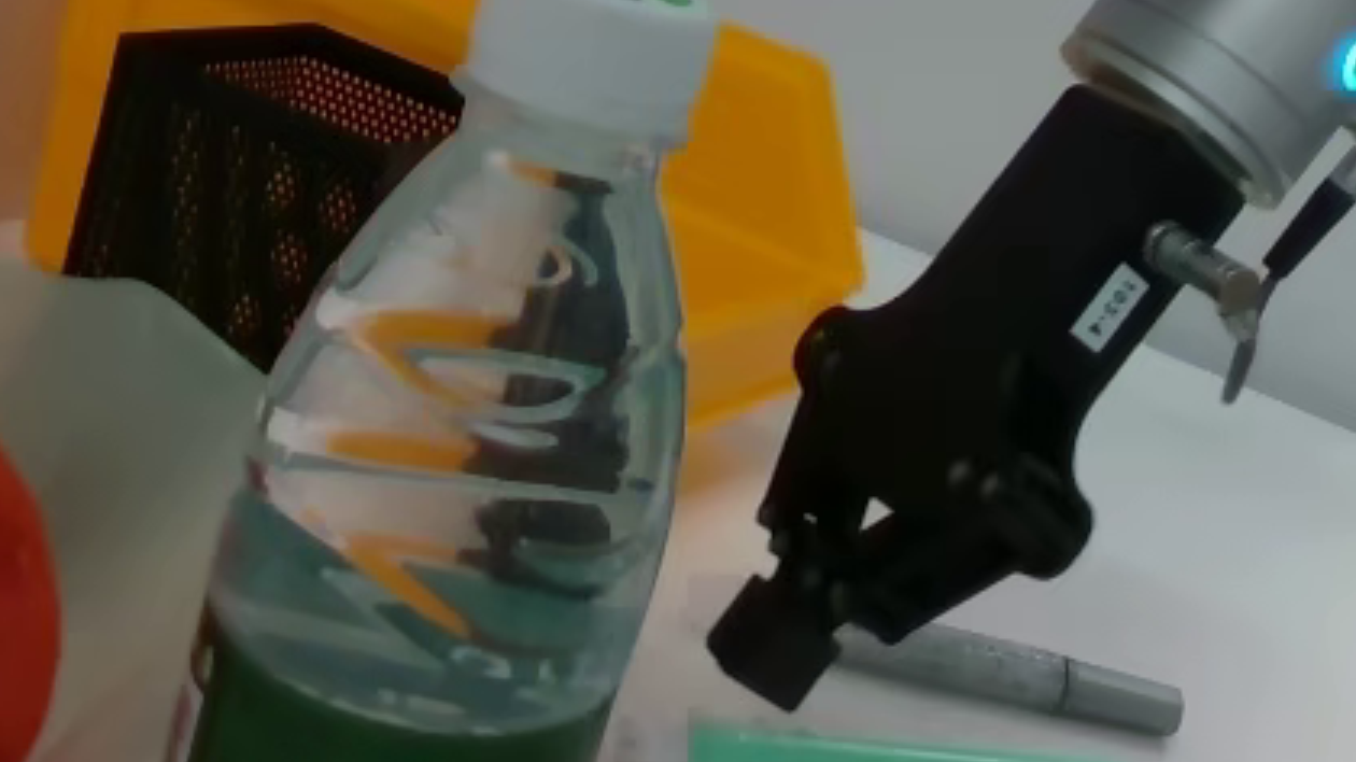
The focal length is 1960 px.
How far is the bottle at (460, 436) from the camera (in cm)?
26.1
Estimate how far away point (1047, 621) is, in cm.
54.9
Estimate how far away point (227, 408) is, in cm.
40.7
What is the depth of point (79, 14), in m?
0.558
